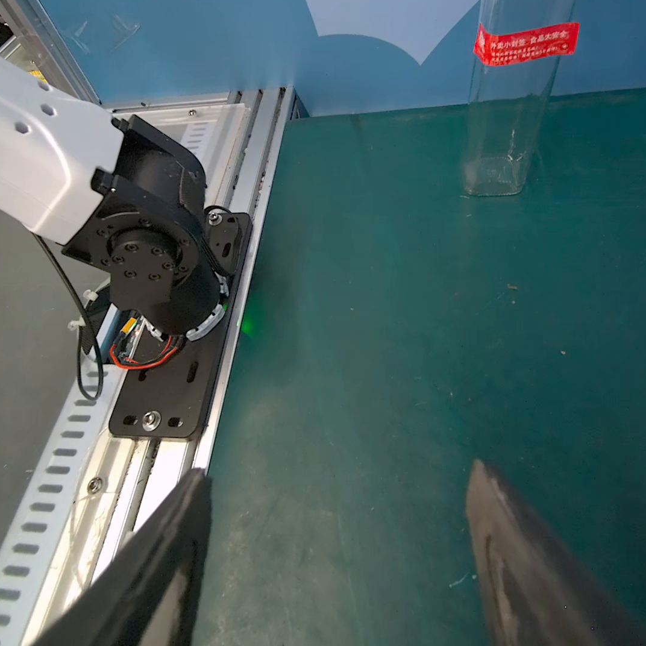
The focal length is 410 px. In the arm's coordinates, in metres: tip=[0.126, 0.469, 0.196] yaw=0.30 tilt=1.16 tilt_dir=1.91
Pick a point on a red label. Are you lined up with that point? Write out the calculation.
Red label: pixel (545, 41)
Going straight down, the gripper lands at: (366, 572)
Error right in the picture ≈ 0.141 m
Error up in the picture ≈ 0.264 m
Picture right, in the arm's axes = (cos(yaw), sin(yaw)) = (cos(0.30), sin(0.30)) = (0.955, 0.296)
Picture up, in the arm's axes = (-sin(yaw), cos(yaw)) = (-0.296, 0.955)
Move = error right × picture right + error up × picture up = 0.141 × (0.955, 0.296) + 0.264 × (-0.296, 0.955) = (0.057, 0.294) m
New position = tip + move = (0.126, 0.469) + (0.057, 0.294) = (0.183, 0.763) m
Length of the move = √(0.057² + 0.294²) = 0.299 m
Lined up (within 0.02 m)? 0.299 ≥ 0.02, so no
